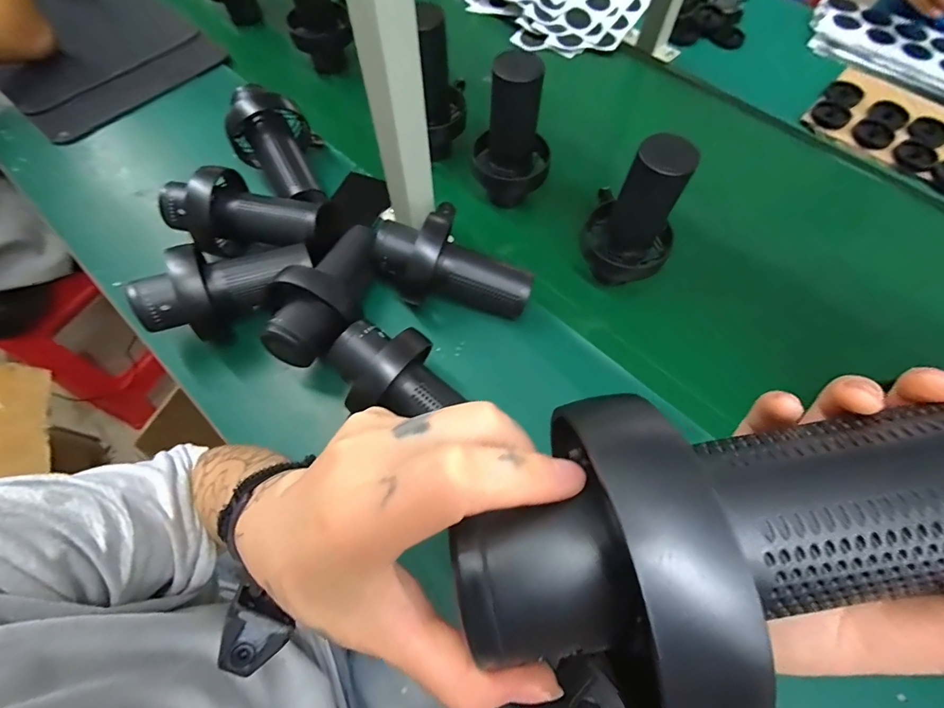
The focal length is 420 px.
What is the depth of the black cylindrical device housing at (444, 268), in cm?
46.4
